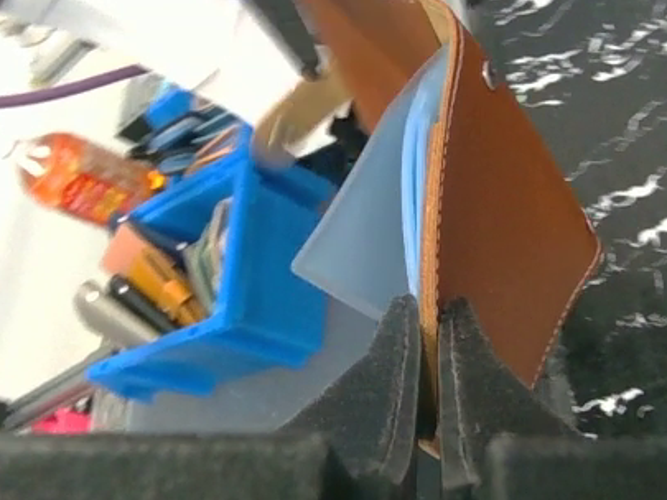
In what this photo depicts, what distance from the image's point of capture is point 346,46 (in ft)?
0.648

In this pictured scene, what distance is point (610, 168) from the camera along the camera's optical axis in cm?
46.7

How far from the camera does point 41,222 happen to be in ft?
7.721

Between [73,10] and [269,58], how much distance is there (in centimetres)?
10.5

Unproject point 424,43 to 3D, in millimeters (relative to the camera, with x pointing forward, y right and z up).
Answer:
(171, 22, 50)

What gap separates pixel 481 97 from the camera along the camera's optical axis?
6.10 inches

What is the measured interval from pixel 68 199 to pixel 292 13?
0.773 metres

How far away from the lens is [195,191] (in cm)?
65.6

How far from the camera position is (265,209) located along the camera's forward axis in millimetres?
617

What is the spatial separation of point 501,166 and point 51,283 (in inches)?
91.50

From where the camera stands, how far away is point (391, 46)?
0.598 ft

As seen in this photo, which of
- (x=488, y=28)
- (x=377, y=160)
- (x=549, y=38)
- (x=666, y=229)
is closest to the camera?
(x=377, y=160)

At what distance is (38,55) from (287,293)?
3.417 feet

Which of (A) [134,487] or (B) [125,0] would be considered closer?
(A) [134,487]

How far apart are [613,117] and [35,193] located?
0.673 m

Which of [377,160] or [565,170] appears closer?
[377,160]

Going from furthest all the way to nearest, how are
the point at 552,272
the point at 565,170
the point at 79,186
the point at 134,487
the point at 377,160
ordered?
the point at 79,186
the point at 565,170
the point at 552,272
the point at 377,160
the point at 134,487

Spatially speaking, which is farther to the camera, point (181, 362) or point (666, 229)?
point (181, 362)

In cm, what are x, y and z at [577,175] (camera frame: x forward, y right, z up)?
(48.8, 17.3, 5.3)

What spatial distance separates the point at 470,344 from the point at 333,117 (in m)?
0.361

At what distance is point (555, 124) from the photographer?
1.700 ft

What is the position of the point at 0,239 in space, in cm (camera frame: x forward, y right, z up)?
(228.0, -97.3, 3.5)

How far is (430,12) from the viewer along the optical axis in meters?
0.160
